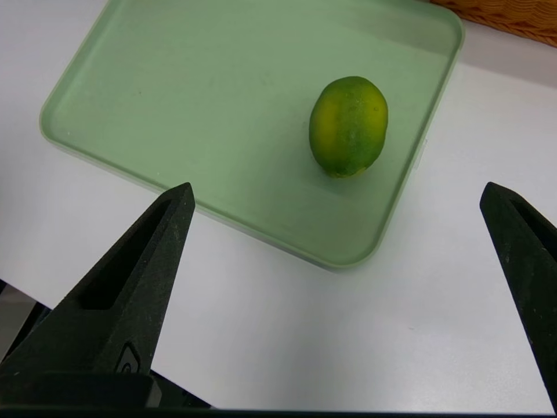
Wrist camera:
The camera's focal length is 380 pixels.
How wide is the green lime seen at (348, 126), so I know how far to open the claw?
~0.061 meters.
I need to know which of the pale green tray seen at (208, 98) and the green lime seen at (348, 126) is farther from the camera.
The pale green tray.
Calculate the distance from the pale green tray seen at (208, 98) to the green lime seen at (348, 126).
~0.172 meters.
